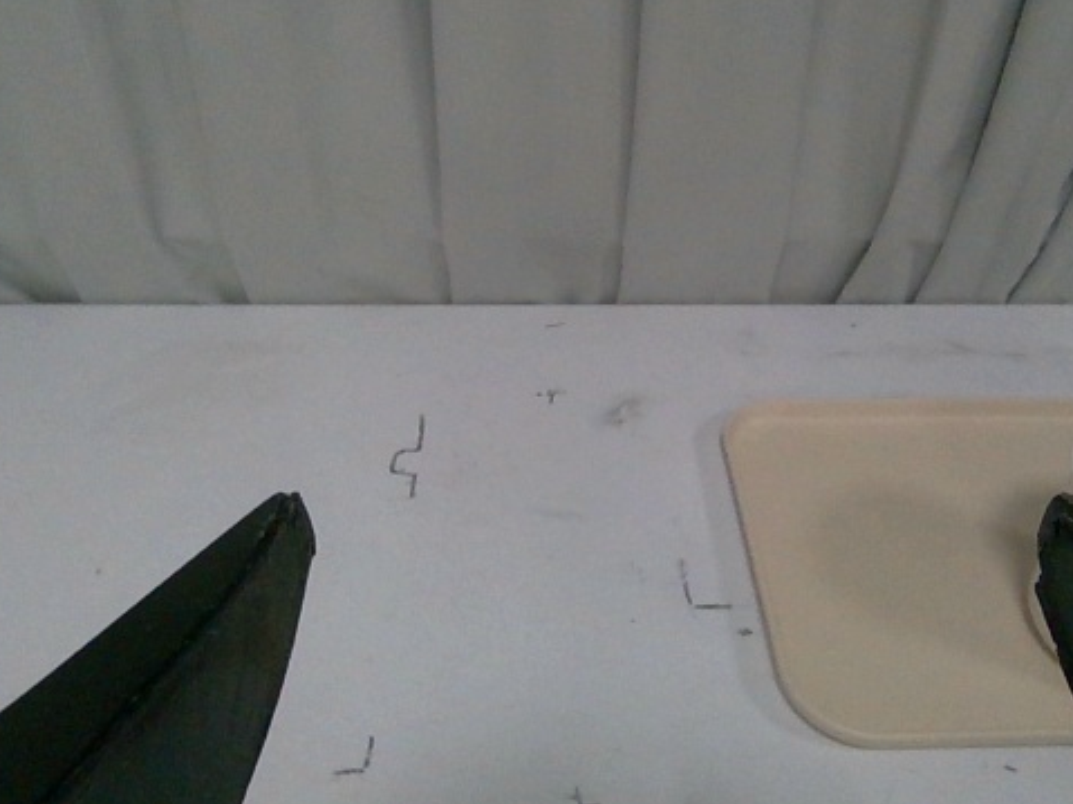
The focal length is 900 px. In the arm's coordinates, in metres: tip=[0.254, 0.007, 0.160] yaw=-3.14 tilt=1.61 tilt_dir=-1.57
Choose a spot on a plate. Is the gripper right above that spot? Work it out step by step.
Plate: pixel (890, 547)
Spot straight below the gripper: below the picture
Gap right in the picture ≈ 0.156 m
Gap up in the picture ≈ 0.256 m
Picture right, in the arm's axes = (cos(yaw), sin(yaw)) = (cos(-3.14), sin(-3.14)) = (-1.000, -0.002)
Picture up, in the arm's axes = (-sin(yaw), cos(yaw)) = (0.002, -1.000)
Move = gap right * picture right + gap up * picture up = 0.156 * (-1.000, -0.002) + 0.256 * (0.002, -1.000) = (-0.155, -0.256) m
Goal = tip + move = (0.254, 0.007) + (-0.155, -0.256) = (0.099, -0.249) m
Distance to move = sqrt((-0.155)^2 + (-0.256)^2) = 0.299 m
Lined up (within 0.02 m)? 0.299 >= 0.02, so no
